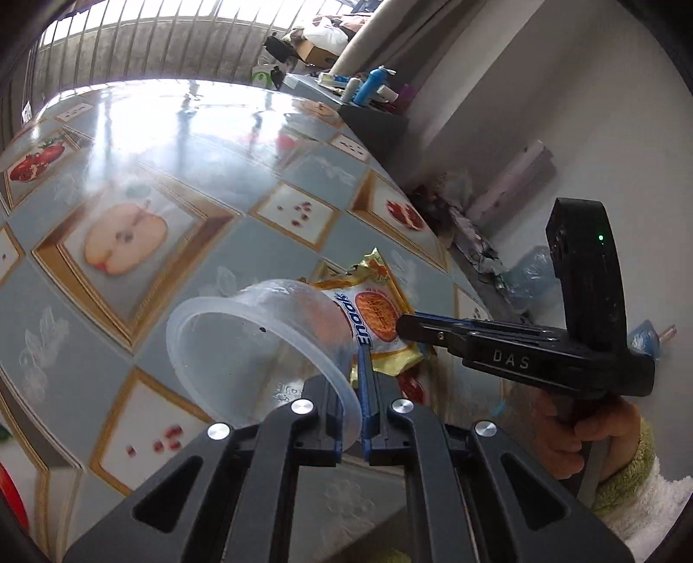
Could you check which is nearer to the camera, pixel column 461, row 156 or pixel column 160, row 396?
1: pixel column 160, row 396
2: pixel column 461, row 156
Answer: 1: pixel column 160, row 396
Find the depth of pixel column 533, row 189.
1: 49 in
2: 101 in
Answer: 1: 49 in
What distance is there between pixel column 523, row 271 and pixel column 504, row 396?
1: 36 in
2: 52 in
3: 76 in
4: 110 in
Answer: 2: 52 in
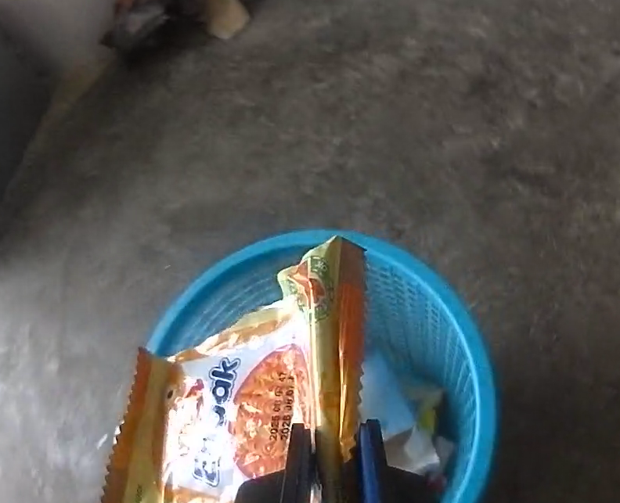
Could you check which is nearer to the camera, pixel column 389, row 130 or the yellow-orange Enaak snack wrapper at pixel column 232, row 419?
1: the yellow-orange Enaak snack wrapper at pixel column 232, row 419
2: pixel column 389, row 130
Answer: 1: the yellow-orange Enaak snack wrapper at pixel column 232, row 419
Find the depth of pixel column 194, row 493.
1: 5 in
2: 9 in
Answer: 1: 5 in
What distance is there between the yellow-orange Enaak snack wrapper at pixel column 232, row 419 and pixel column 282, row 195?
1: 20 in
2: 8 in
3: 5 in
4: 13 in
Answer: 1: 20 in
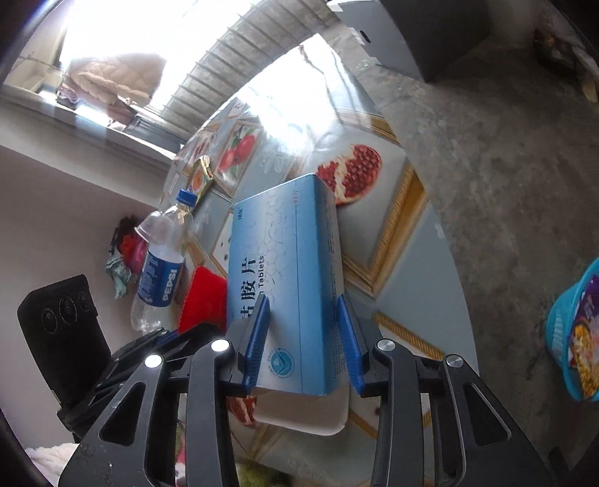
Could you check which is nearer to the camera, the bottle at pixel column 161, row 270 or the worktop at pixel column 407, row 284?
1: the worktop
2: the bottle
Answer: 1: the worktop
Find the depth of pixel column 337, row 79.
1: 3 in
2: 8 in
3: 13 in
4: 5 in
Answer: 2: 8 in
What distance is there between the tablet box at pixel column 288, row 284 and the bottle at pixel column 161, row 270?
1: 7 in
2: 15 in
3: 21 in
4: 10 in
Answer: 4: 10 in
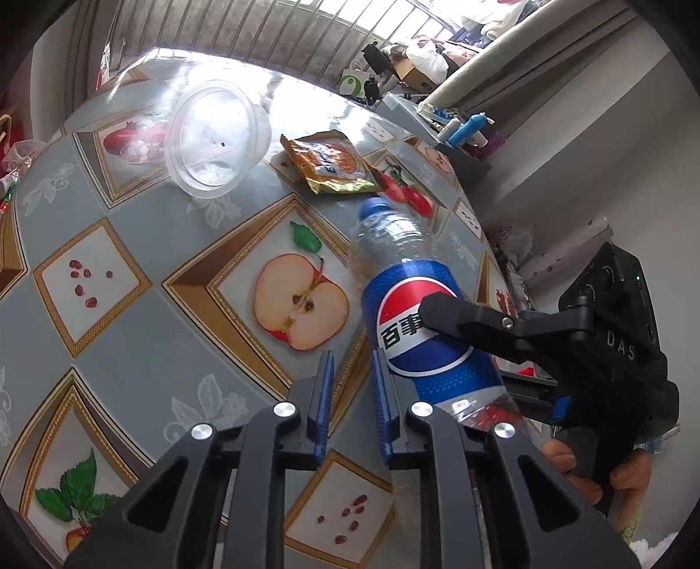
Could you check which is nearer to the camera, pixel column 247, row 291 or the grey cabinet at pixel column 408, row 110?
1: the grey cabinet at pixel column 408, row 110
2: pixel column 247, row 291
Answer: 2: pixel column 247, row 291
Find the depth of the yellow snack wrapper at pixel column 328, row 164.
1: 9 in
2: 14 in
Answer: 1: 9 in
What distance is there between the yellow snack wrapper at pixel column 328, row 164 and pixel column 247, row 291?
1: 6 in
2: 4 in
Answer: 1: 6 in
